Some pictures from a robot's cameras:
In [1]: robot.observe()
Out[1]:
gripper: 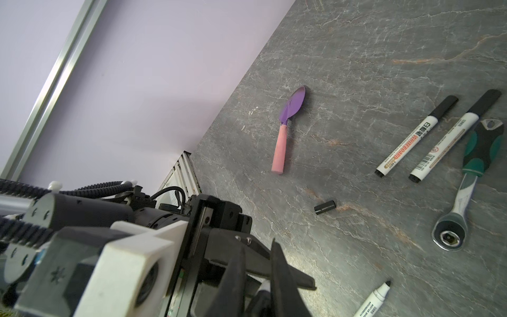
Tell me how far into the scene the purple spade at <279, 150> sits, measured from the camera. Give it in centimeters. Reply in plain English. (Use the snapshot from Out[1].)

Approximately 38.1 cm.

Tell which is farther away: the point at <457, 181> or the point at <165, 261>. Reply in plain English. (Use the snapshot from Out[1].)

I think the point at <457, 181>.

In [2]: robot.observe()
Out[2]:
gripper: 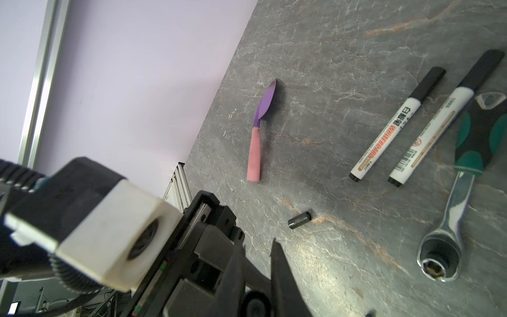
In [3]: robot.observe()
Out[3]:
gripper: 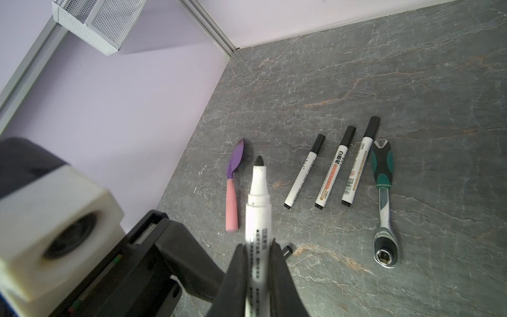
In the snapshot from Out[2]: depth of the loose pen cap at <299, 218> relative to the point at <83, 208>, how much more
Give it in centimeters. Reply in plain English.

Something like 17.9 cm.

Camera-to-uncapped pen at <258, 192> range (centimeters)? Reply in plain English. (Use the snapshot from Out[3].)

Close to 8.3 cm.

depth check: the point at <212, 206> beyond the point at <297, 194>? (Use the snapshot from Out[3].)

yes

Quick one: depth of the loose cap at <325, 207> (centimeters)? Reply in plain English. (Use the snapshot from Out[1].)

The depth is 29.8 cm.

